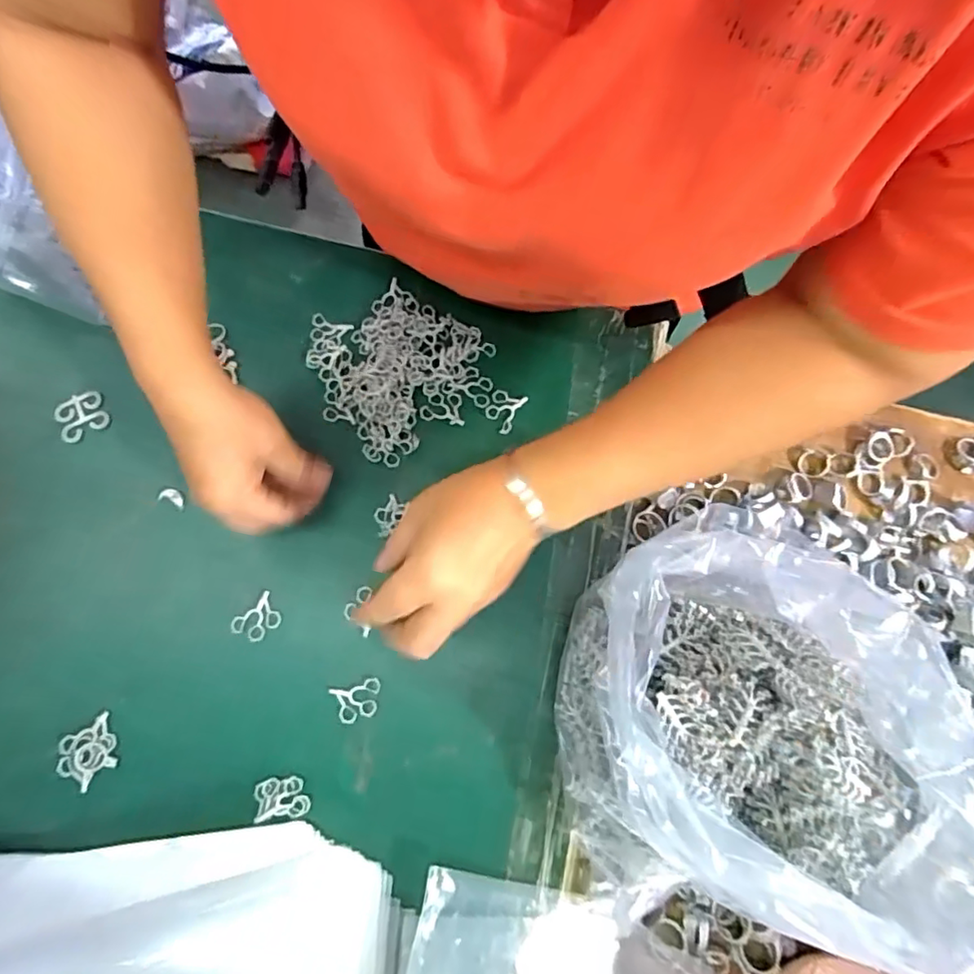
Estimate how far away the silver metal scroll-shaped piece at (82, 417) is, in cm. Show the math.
Edge pixels: (54, 422), (105, 402)
True span: about 4.2 cm
Span in pixels = sqrt((105 - 54)^2 + (422 - 402)^2) = 55 px
Focal length: about 570 px
Depth = focal length * true span / span in pixels = 570 * 4.2 / 55 = 43.5 cm
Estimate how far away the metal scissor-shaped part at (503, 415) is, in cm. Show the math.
Edge pixels: (525, 395), (504, 435)
True span: about 3.6 cm
Span in pixels = sqrt((525 - 504)^2 + (435 - 395)^2) = 45 px
Depth = focal length * true span / span in pixels = 570 * 3.6 / 45 = 45.6 cm
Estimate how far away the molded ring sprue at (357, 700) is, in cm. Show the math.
Edge pixels: (329, 695), (380, 680)
True span: about 3.7 cm
Span in pixels = sqrt((380 - 329)^2 + (695 - 680)^2) = 53 px
Depth = focal length * true span / span in pixels = 570 * 3.7 / 53 = 39.8 cm
